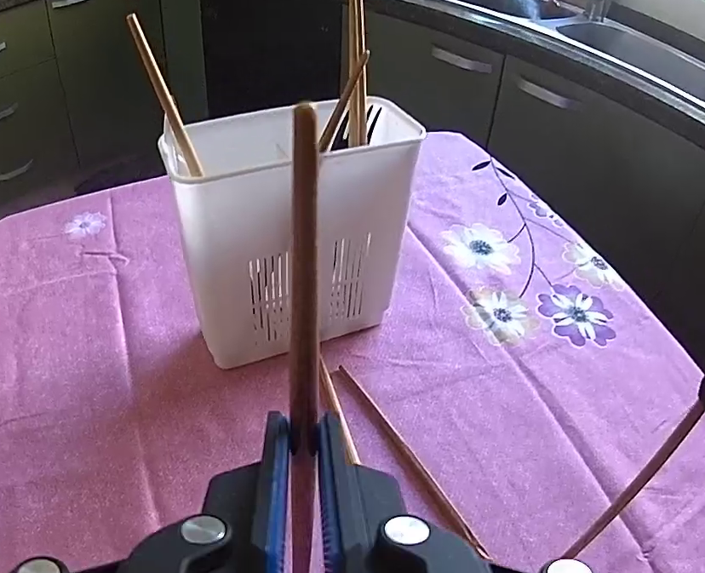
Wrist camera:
Tell me if point 169,564 is beyond 5 cm from the camera.
yes
how far past point 341,550 is point 54,228, depth-wise
Measure in centimetres. Leave out the unit.
37.7
Based on this photo, what's the distance between point 440,509 and point 169,564, in centimetres? Leave out the unit.
25.5
Estimate depth: point 269,547. Measure in centimetres. Leave out the unit.
7.5
How far away does point 159,219 sit from the point where this was shot, in centimetres? Leave out the unit.
47.5
How far back from the lens is point 440,509, in centimetres? Leave out the unit.
29.0
What's the length of the vector from point 159,219 to point 341,550, in centimetres? Leave out the unit.
45.0
What distance is point 183,197 from the camera at, in centimetres? Leave out the unit.
24.9
